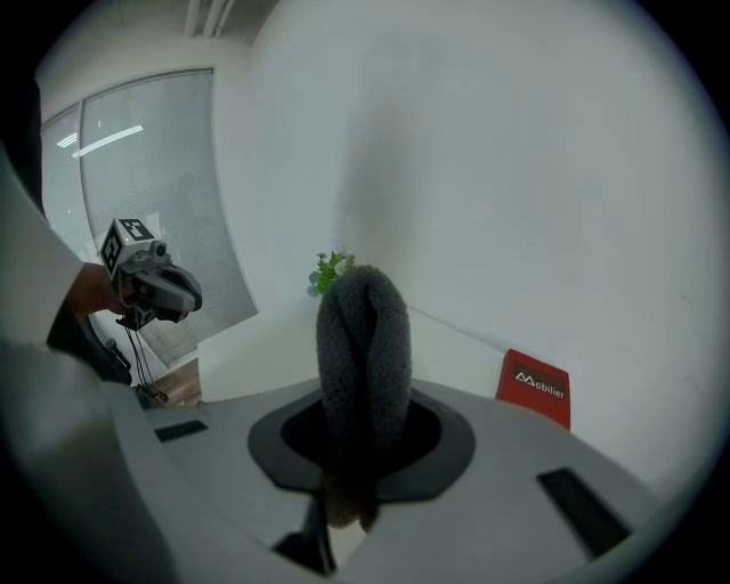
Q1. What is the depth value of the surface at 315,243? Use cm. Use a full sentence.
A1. The surface at 315,243 has a depth from the camera of 74.7cm.

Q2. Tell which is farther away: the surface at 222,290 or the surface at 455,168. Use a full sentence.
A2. Of the surface at 222,290 and the surface at 455,168, the more distant from the viewpoint is the surface at 222,290.

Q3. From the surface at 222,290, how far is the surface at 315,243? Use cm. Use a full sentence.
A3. The surface at 222,290 and the surface at 315,243 are 115.9cm apart.

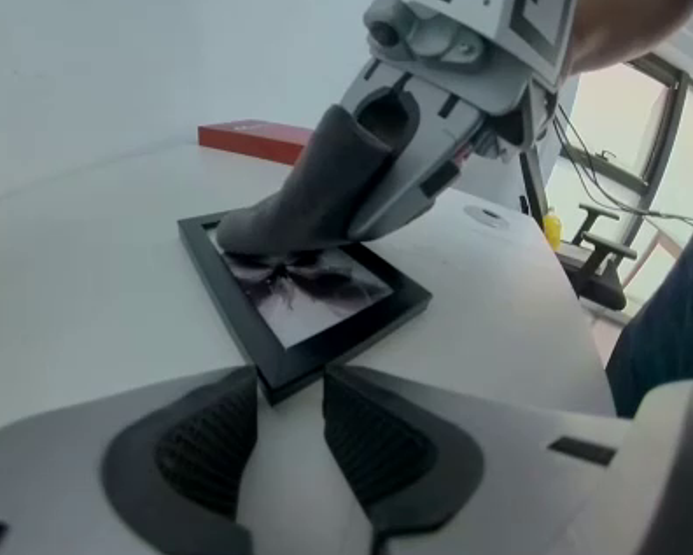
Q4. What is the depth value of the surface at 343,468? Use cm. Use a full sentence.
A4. The surface at 343,468 has a depth from the camera of 9.6cm.

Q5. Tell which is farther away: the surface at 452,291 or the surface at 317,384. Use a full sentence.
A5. Of the surface at 452,291 and the surface at 317,384, the more distant from the viewpoint is the surface at 452,291.

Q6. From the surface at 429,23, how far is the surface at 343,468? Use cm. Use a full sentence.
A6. The surface at 429,23 and the surface at 343,468 are 20.2cm apart.

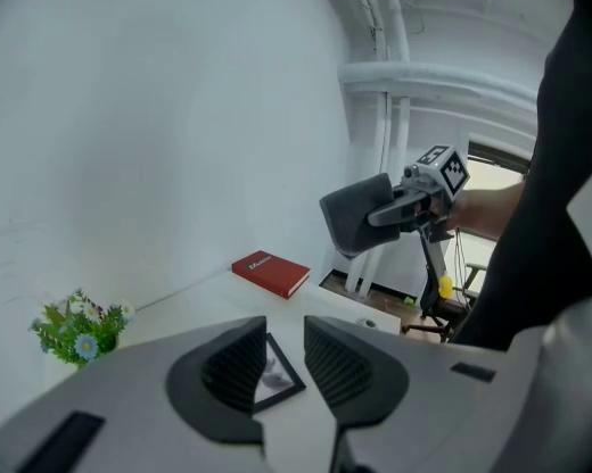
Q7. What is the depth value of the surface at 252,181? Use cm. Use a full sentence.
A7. The surface at 252,181 has a depth from the camera of 63.1cm.

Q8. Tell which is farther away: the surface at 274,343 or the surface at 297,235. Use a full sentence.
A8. Of the surface at 274,343 and the surface at 297,235, the more distant from the viewpoint is the surface at 297,235.

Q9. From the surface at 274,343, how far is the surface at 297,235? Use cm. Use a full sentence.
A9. The surface at 274,343 and the surface at 297,235 are 75.7cm apart.

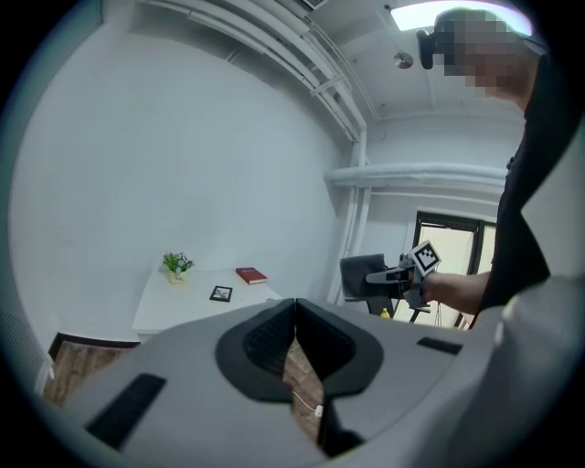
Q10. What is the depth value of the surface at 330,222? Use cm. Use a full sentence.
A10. The surface at 330,222 has a depth from the camera of 199.8cm.

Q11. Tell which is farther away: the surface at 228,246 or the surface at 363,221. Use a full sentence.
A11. Of the surface at 228,246 and the surface at 363,221, the more distant from the viewpoint is the surface at 363,221.

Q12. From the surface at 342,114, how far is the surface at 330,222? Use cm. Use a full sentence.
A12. The surface at 342,114 and the surface at 330,222 are 145.6cm apart.

